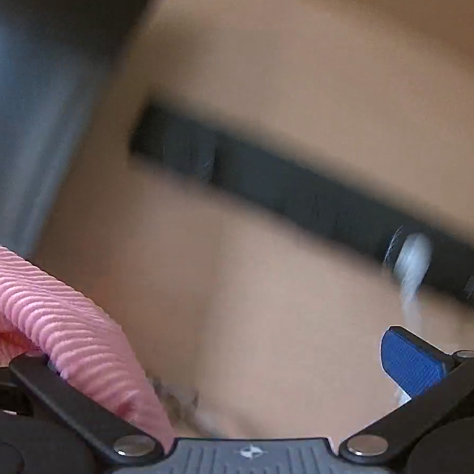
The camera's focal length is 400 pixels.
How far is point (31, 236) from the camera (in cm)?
37.2
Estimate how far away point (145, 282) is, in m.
0.492
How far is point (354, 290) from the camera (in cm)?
46.2
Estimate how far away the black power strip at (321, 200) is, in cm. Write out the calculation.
Actual size ~ 7.1 cm
Edges: (307, 232), (333, 176)
Apparent size = sqrt((333 - 307)**2 + (232 - 176)**2) = 62 px
Distance = focal length * actual size / apparent size = 400 * 7.1 / 62 = 45.8 cm
